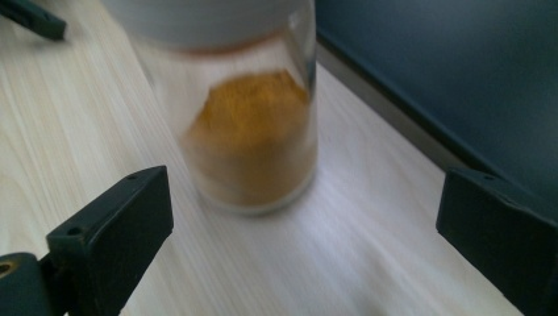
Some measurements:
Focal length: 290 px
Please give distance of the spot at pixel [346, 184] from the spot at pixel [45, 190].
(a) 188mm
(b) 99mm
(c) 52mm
(a) 188mm
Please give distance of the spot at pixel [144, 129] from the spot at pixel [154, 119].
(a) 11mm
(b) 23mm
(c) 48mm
(a) 11mm
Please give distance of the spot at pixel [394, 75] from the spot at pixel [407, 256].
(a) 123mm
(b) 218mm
(a) 123mm
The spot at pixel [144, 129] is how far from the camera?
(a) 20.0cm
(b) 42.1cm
(a) 20.0cm
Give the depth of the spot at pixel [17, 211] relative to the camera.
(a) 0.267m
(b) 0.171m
(b) 0.171m
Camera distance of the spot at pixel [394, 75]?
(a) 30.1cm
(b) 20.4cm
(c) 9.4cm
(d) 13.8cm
(b) 20.4cm
